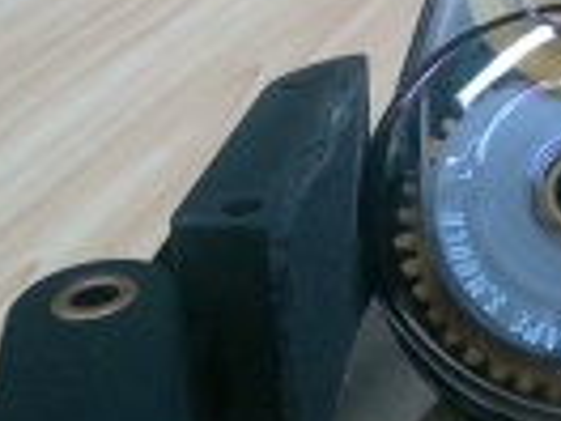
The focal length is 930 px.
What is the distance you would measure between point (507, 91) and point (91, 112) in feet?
0.907

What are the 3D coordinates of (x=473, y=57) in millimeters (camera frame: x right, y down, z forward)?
(19, -15, 89)

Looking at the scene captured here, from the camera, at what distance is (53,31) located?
1.244 feet

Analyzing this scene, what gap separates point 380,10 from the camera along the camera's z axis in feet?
1.141

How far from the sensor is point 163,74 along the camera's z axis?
1.153 ft

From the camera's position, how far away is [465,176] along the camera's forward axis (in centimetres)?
8.6

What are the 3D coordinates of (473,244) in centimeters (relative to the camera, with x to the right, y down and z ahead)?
(1.7, 0.3, 8.4)

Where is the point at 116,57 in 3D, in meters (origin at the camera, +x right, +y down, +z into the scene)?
(-0.059, -0.058, 0.363)

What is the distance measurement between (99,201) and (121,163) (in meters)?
0.016

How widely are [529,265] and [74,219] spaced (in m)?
0.254

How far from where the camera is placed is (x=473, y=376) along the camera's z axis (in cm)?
8.1

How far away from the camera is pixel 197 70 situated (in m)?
0.350

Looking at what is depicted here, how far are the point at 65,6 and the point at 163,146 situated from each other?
9.2cm

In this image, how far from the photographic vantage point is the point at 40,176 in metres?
0.335

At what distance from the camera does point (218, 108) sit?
1.101 feet

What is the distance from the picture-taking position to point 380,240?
0.291ft
